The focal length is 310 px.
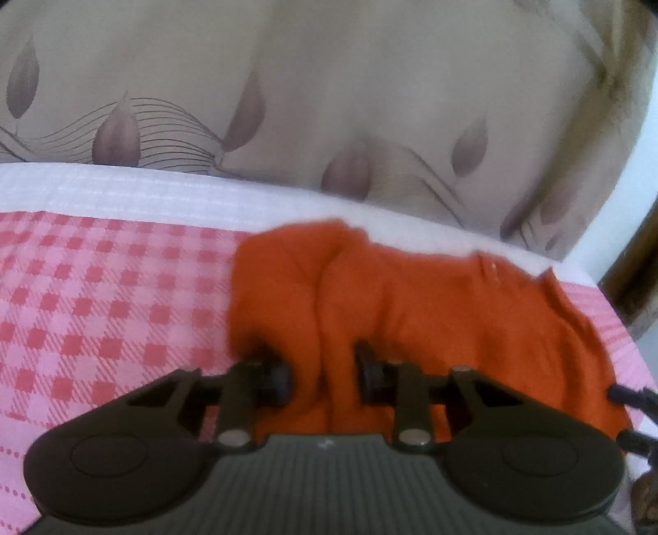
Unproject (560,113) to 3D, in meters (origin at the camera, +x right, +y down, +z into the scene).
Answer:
(0.314, -0.214, 0.281)

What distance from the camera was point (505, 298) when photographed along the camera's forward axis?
25.0 cm

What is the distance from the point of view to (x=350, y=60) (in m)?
0.222

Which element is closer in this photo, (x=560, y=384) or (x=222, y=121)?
(x=560, y=384)

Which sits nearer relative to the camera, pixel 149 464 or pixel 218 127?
pixel 149 464

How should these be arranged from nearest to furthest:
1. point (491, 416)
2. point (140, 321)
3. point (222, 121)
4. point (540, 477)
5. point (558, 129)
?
point (540, 477)
point (491, 416)
point (140, 321)
point (222, 121)
point (558, 129)

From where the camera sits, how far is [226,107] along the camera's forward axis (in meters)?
0.231

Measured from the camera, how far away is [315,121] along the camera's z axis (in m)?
0.258

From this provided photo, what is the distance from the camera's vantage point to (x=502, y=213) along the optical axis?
394mm

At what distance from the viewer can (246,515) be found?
0.037 metres

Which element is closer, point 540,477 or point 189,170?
point 540,477

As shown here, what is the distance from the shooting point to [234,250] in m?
0.210

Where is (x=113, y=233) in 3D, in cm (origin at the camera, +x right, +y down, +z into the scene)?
(-15.4, -2.8, 18.1)

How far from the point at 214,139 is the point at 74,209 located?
0.459 ft

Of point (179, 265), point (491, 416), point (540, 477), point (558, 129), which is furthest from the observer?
point (558, 129)

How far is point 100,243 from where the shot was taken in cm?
17.0

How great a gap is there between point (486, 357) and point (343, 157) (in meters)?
0.226

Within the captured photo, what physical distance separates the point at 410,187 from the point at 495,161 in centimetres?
12.5

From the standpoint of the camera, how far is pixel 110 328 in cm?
13.4

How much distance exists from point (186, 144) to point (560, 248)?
65.0 centimetres

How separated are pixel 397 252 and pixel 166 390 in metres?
0.223

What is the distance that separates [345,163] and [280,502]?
0.302 metres

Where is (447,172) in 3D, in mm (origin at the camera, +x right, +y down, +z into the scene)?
(143, -118, 332)
